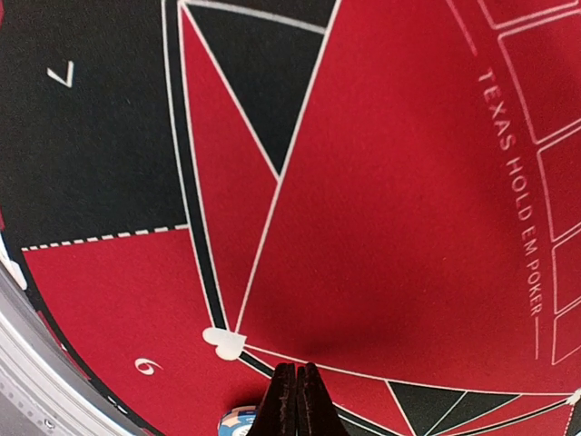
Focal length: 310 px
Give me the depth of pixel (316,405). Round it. 7 cm from the camera.
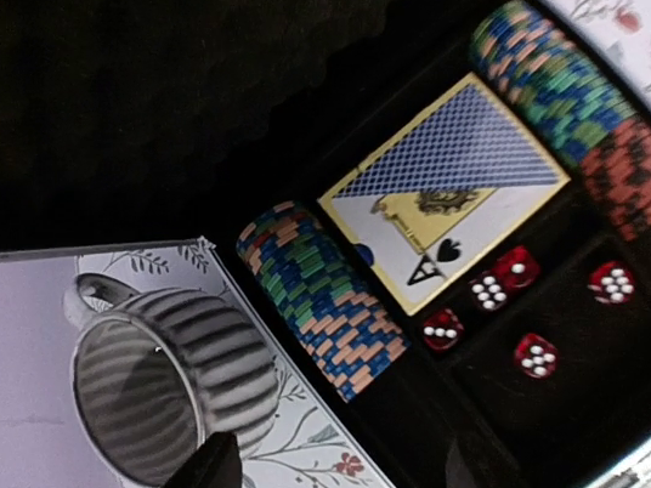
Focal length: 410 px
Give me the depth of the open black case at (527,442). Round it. 17 cm from the camera.
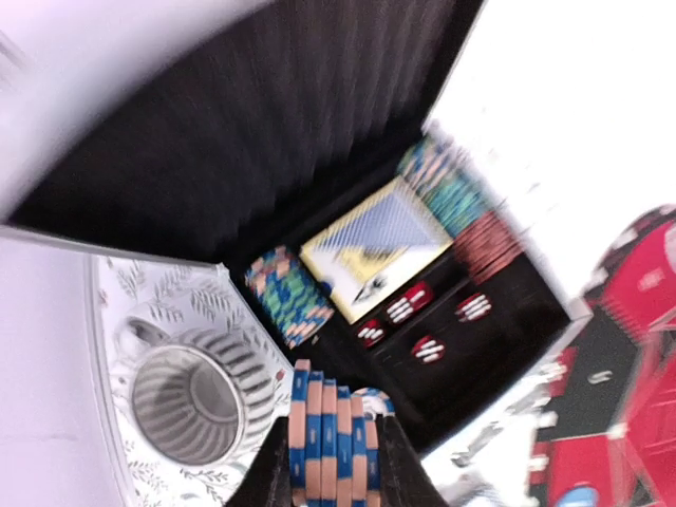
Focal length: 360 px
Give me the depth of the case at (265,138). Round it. 15 cm from the camera.
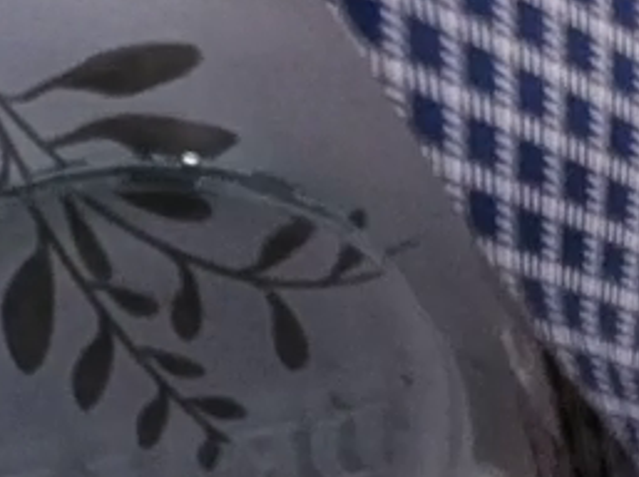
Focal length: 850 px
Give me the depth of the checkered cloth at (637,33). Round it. 4 cm from the camera.
